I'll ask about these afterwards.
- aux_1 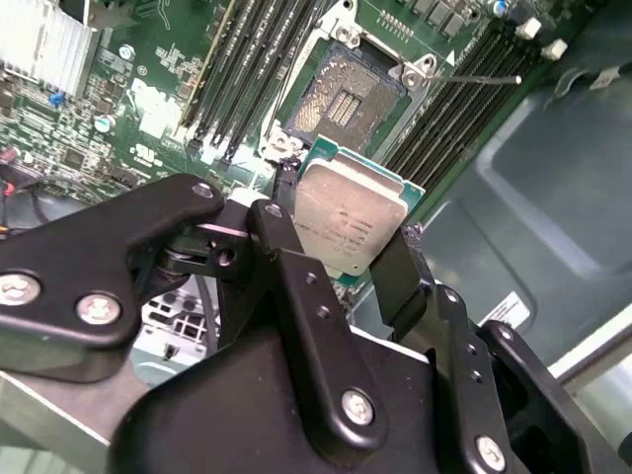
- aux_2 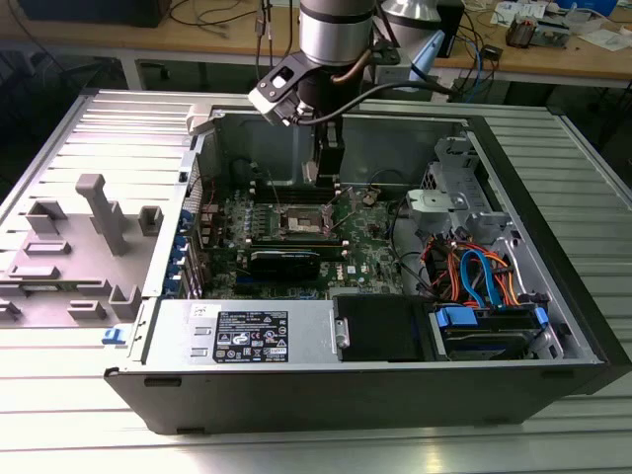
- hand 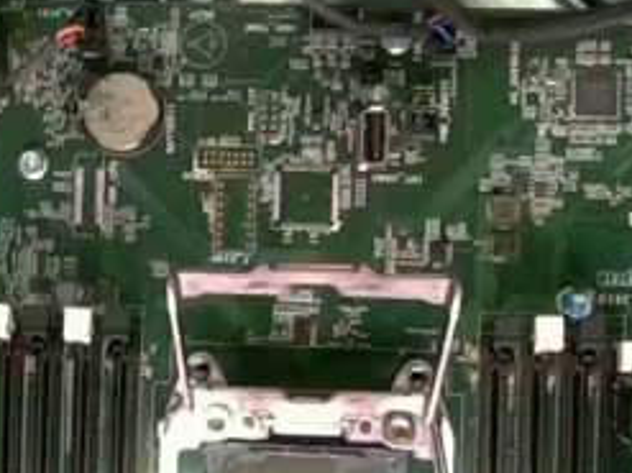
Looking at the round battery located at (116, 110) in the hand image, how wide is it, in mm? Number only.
23

